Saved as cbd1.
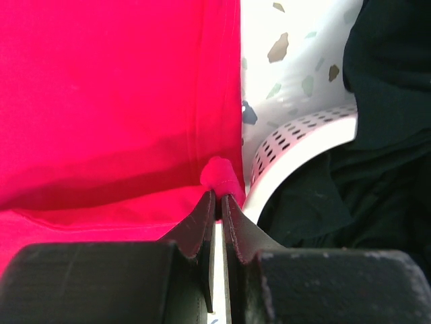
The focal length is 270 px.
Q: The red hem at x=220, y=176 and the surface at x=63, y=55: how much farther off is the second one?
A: 28 mm
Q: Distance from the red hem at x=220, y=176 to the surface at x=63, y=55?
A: 140 mm
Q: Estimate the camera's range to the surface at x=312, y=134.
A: 136 mm
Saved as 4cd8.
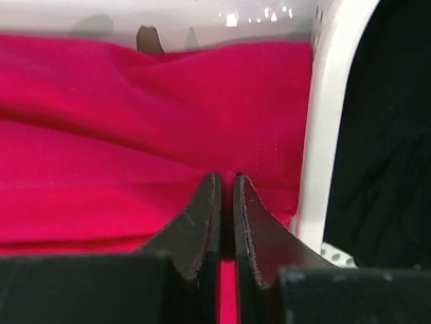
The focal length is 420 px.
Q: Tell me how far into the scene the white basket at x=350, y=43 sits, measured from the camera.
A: 111 mm
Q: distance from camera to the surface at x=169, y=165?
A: 178 mm
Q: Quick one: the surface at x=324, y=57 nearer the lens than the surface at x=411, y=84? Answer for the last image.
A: yes
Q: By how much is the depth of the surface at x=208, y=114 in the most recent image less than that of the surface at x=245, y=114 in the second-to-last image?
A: 38 mm
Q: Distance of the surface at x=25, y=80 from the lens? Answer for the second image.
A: 171 mm
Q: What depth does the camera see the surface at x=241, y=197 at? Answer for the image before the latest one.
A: 154 mm
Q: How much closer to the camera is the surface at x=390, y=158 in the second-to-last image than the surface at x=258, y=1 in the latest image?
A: 27 mm
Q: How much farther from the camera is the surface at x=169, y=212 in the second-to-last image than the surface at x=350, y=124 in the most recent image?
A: 46 mm
